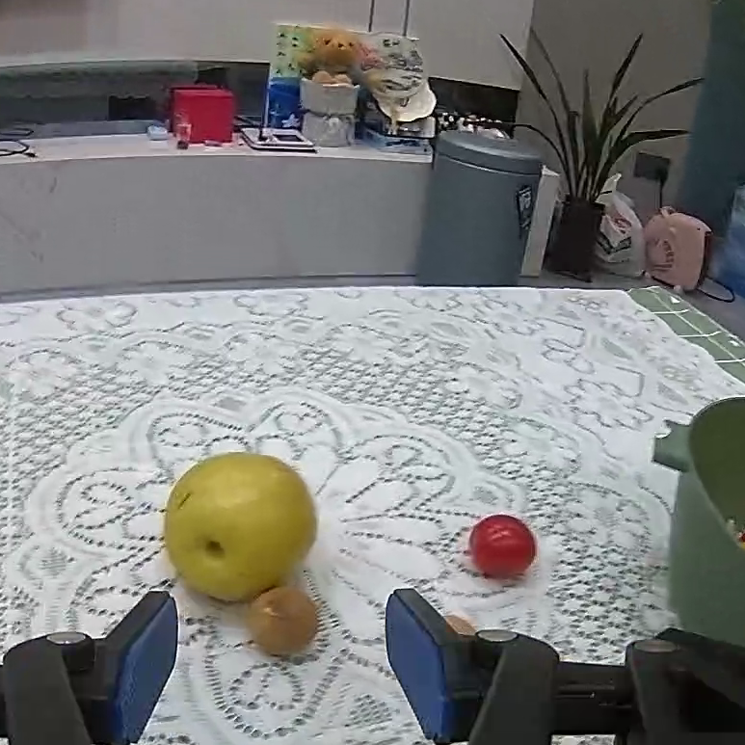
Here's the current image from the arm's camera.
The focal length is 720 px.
Checking the small brown fruit at [284, 616] against the red cherry tomato at [504, 546], the one with less depth is the small brown fruit.
The estimated width of the small brown fruit at [284, 616] is 2.7 cm.
The camera sees the grey bin at a depth of 145.2 cm.
